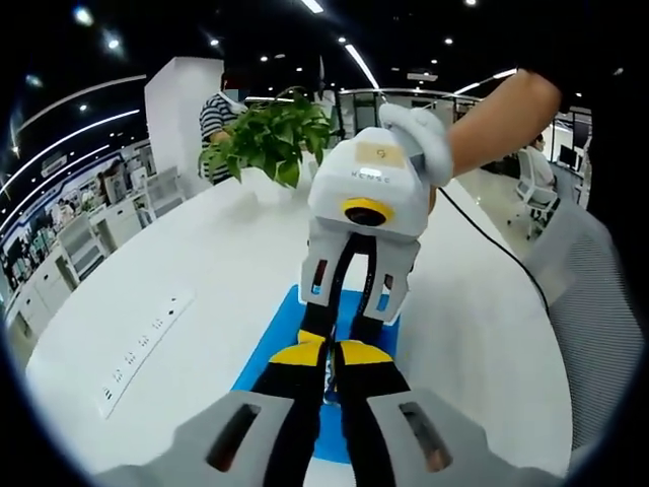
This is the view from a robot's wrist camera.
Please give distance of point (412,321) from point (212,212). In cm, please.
About 68.4cm.
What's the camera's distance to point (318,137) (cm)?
About 52.0cm.
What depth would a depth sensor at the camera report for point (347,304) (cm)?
About 23.0cm.
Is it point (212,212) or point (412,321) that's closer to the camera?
Point (412,321).
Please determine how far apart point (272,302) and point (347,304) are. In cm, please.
About 11.9cm.
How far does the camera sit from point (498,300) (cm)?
About 23.5cm.
